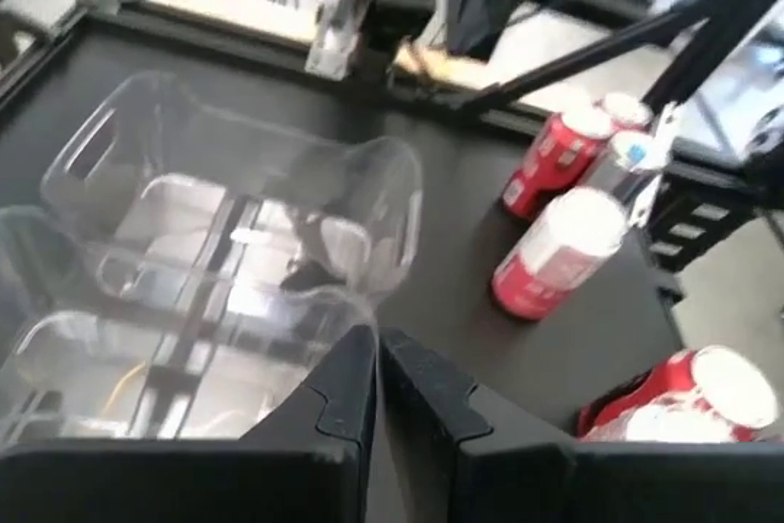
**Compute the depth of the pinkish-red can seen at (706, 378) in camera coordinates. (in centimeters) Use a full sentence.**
The distance between the lens and the pinkish-red can seen at (706, 378) is 29.8 centimeters.

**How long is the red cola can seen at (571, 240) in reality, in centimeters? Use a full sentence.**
End to end, the red cola can seen at (571, 240) spans about 13.3 centimeters.

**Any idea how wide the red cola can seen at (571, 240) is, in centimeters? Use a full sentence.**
The true width of the red cola can seen at (571, 240) is 6.2 centimeters.

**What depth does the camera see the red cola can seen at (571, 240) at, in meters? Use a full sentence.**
Relative to the camera, the red cola can seen at (571, 240) sits at a depth of 0.375 meters.

